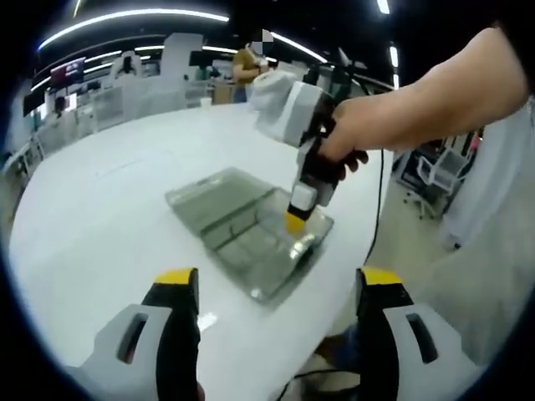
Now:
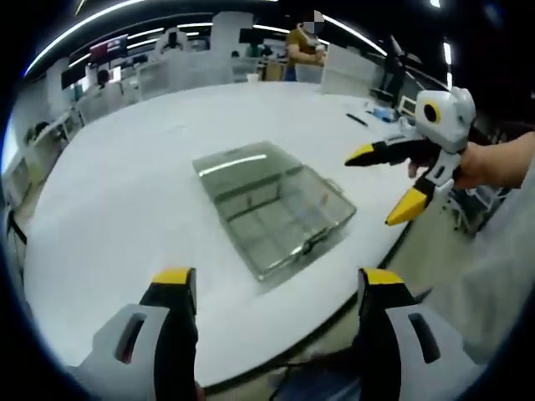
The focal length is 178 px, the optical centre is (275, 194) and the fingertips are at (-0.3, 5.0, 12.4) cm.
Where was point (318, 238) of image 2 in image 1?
[304, 255]
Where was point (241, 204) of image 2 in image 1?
[223, 233]
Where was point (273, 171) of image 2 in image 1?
[249, 197]
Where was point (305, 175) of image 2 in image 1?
[278, 197]
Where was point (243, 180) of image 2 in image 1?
[223, 209]
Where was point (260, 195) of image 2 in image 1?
[240, 222]
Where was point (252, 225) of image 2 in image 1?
[239, 252]
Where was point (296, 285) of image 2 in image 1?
[295, 301]
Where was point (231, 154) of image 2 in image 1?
[202, 185]
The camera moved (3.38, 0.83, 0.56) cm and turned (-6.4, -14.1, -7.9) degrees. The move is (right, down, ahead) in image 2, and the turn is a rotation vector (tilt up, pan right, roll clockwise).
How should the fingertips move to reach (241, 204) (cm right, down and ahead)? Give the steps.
Same point in image 1: (223, 233)
Lens distortion: small
Without the rotation = (223, 233) rotated by (6.4, 14.1, 7.9) degrees = (265, 207)
Shift in x = 265 − 241 = 24 px
Pixels from centre = 265 − 275 = -10 px
Depth = (focal length × move right − pixels from centre × move ahead) / shift = (178 × 3.38 − (-10) × 0.56) / 24 = (601.64 − (-5.6)) / 24 = 607.24 / 24 = 25.3 cm
Right of the camera = (x − centre x) × depth / focal length = (241 − 275) × 25.3 / 178 = -4.8 cm
Down from the camera = (y − centre y) × depth / focal length = (204 − 194) × 25.3 / 178 = 1.4 cm
From the fingertips = (right, down, depth) − fingertips = (-4.8, 1.4, 25.3) − (-0.3, 5.0, 12.4) = (-4.5, -3.6, 12.9) cm
Is that point where the fingertips would close? no
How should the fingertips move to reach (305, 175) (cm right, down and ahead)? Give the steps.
Same point in image 1: (278, 197)
Lens distortion: small
Without the rotation = (278, 197) rotated by (6.4, 14.1, 7.9) degrees = (324, 180)
Shift in x = 324 − 305 = 19 px
Pixels from centre = 324 − 275 = 49 px
Depth = (focal length × move right − pixels from centre × move ahead) / shift = (178 × 3.38 − 49 × 0.56) / 19 = (601.64 − 27.44) / 19 = 574.2 / 19 = 30.2 cm
Right of the camera = (x − centre x) × depth / focal length = (305 − 275) × 30.2 / 178 = 5.1 cm
Down from the camera = (y − centre y) × depth / focal length = (175 − 194) × 30.2 / 178 = -3.2 cm
From the fingertips = (right, down, depth) − fingertips = (5.1, -3.2, 30.2) − (-0.3, 5.0, 12.4) = (5.4, -8.2, 17.8) cm
Is that point where the fingertips would close? no
